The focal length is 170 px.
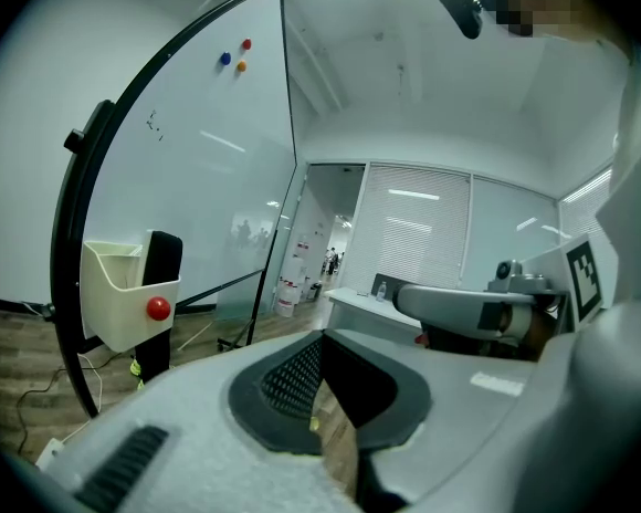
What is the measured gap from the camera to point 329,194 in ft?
10.34

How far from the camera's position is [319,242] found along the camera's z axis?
344.1 cm

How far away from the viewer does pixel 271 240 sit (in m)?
1.25

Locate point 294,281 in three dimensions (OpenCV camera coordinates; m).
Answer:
(-0.414, 0.401, 2.638)

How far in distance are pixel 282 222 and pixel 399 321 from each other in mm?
1932

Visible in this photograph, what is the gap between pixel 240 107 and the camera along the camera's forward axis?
0.32 m

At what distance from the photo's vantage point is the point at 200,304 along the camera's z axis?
1641mm

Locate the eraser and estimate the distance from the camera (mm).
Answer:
(160, 261), 174 mm

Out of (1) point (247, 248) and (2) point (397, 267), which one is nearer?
(1) point (247, 248)

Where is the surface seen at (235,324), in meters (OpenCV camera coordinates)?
(-0.979, 0.801, 1.748)

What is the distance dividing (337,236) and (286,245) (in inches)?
56.41

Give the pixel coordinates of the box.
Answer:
(117, 303)

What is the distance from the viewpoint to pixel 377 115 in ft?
6.73

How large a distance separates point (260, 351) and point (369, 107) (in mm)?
3326

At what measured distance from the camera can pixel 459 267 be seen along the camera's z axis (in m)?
1.48

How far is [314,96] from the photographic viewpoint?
6.988 feet

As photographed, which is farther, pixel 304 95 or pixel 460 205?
pixel 304 95

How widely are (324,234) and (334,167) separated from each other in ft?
4.46

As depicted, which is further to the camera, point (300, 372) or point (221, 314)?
point (221, 314)
